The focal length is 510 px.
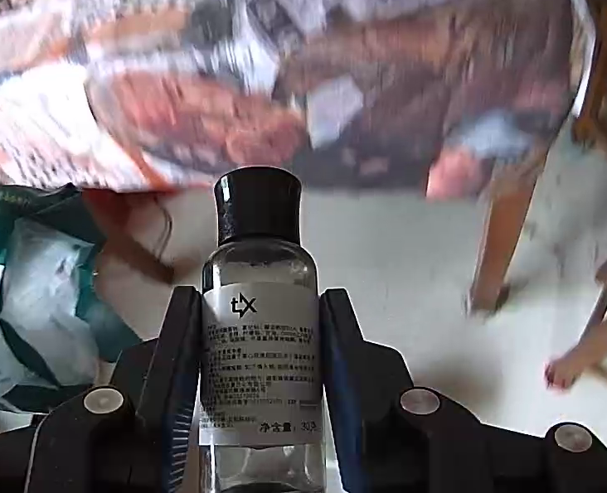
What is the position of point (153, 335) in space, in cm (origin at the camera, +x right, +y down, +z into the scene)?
(-31.0, 19.2, 103.0)

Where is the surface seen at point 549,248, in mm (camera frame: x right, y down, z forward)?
(481, 17, 915)

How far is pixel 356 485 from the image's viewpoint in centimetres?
7.4

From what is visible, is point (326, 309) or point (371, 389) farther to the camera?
point (326, 309)

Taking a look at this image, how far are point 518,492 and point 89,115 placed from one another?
450 mm

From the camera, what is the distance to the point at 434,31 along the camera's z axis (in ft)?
0.94

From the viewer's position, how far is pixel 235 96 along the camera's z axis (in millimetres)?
367

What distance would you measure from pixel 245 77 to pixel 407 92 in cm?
11.5

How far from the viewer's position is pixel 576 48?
0.26 meters

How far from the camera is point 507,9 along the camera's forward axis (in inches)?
11.02

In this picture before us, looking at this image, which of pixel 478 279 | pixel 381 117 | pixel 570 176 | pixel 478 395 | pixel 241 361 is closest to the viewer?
pixel 241 361

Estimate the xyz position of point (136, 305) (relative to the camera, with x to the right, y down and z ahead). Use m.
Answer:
(-0.361, 0.134, 1.066)

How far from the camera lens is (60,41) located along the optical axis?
0.39 metres

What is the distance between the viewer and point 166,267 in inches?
41.40

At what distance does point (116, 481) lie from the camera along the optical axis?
0.216 ft

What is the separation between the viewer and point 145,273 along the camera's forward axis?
1009 millimetres

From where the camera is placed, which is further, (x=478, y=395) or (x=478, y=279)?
(x=478, y=395)

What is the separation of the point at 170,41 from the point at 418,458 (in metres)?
0.35

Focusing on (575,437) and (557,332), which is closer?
(575,437)

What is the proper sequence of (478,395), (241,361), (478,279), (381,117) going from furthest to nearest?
(478,395) → (478,279) → (381,117) → (241,361)

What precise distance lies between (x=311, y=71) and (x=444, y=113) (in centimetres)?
10.1

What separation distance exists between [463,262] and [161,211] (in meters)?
0.68

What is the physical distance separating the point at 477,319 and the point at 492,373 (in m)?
0.10
